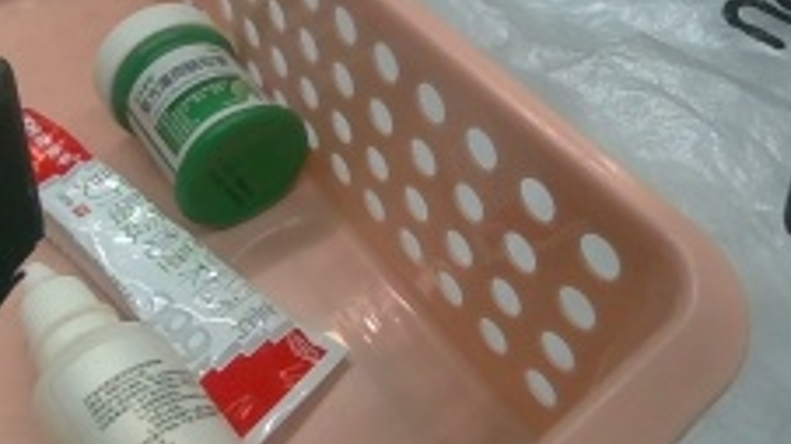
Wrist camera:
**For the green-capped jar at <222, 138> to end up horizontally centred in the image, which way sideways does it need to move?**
right

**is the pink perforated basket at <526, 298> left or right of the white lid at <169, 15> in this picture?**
right

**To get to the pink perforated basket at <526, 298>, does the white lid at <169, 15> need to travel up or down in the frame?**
down

